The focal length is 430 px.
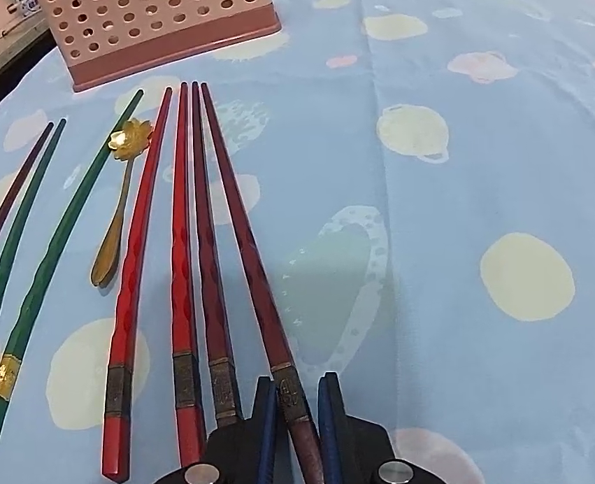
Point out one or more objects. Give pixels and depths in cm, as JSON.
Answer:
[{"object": "dark red chopstick", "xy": [254, 275], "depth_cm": 15.5}]

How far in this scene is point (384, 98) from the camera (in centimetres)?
21.8

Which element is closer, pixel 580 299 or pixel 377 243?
pixel 580 299

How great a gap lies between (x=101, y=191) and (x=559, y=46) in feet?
1.012

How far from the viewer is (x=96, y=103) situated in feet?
0.967

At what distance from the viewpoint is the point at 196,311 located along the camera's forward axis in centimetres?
15.3

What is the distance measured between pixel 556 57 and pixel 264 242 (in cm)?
23.0

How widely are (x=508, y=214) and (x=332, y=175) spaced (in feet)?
0.244

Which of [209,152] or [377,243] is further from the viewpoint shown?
[209,152]

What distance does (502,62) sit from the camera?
0.755 feet

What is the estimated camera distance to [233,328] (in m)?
0.144

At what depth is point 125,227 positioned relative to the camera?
0.190 metres

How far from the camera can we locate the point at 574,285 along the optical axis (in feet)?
0.414

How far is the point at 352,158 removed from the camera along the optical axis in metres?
0.188

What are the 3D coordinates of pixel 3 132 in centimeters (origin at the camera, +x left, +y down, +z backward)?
(26.4, -10.6, -31.8)

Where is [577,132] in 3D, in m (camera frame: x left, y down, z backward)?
(-0.136, -0.057, -0.176)

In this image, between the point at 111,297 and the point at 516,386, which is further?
the point at 111,297

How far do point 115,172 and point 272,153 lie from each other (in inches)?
3.59
